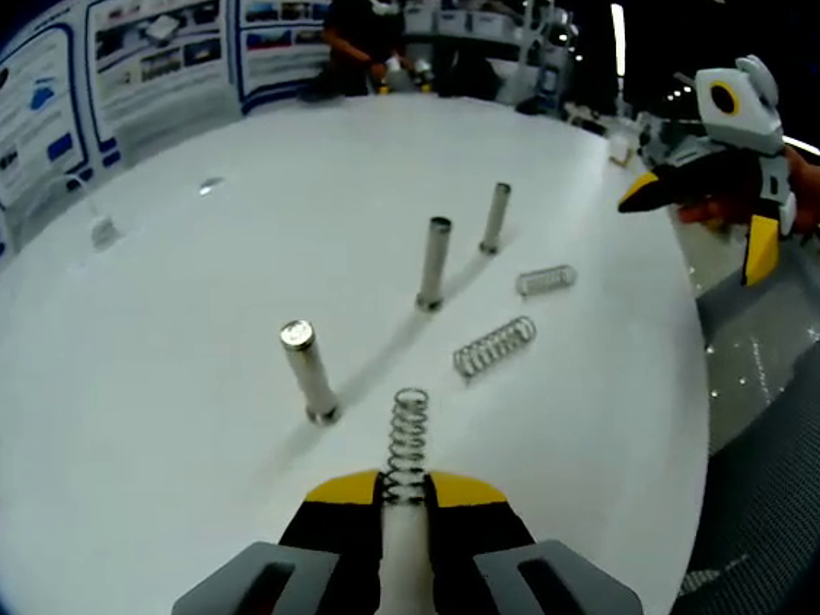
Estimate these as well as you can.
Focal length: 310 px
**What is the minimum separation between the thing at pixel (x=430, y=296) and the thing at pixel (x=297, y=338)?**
7.8 cm

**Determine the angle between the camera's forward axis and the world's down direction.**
46 deg

